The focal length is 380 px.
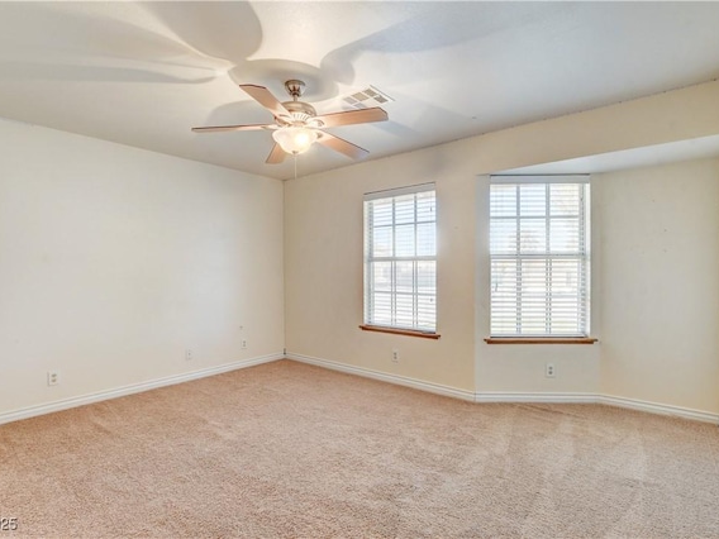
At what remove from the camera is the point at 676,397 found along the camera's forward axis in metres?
3.23

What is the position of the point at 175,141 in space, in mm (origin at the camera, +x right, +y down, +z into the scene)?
(-1786, -1245, 3632)

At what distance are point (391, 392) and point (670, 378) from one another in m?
2.39

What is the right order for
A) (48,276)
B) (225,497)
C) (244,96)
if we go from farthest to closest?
(48,276)
(244,96)
(225,497)

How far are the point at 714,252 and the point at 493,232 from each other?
1.65m

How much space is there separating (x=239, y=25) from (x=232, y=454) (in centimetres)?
259

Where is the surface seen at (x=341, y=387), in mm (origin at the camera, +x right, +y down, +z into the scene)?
(-197, 1252, 4008)

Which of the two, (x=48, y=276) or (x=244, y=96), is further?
(x=48, y=276)

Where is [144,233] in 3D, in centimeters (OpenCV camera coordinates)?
(-225, -38, 393)

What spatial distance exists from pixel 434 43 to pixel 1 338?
3.93 meters

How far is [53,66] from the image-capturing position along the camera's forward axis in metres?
2.27

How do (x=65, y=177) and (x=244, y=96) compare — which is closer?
(x=244, y=96)

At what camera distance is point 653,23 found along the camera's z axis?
1959 millimetres

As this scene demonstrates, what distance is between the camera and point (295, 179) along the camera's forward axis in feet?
16.9

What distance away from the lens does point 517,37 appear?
2.05m

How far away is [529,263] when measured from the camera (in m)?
3.66

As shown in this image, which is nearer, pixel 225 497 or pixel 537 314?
pixel 225 497

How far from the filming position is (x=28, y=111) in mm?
2928

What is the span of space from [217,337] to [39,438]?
1.96m

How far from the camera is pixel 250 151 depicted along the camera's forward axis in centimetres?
396

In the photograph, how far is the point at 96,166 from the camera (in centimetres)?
357

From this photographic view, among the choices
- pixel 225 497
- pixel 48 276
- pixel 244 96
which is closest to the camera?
pixel 225 497

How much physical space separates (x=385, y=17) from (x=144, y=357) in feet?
12.5
